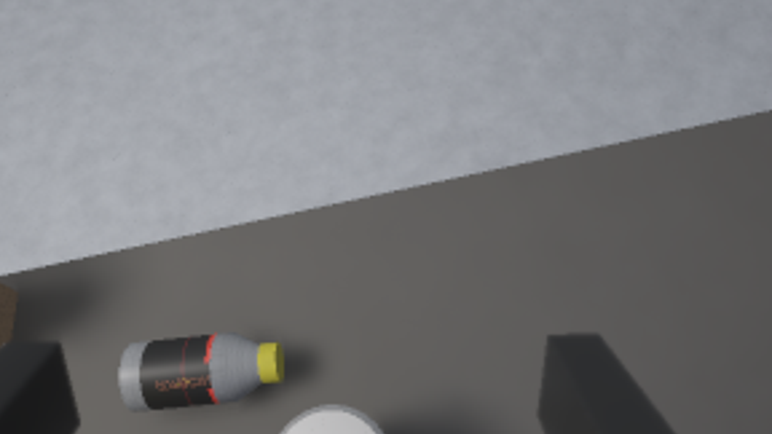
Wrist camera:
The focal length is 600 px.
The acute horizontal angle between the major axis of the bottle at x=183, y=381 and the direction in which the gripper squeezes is 4 deg.
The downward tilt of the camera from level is 63 deg.
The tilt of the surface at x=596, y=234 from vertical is 90 deg.
